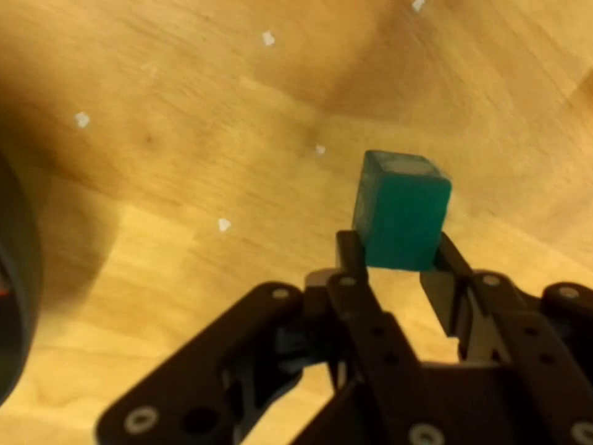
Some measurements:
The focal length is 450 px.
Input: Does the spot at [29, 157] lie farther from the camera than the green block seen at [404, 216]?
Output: Yes
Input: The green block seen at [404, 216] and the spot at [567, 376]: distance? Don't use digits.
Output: Eight centimetres
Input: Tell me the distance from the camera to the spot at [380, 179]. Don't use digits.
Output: Fifteen centimetres
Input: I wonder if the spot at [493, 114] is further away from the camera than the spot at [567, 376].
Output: Yes
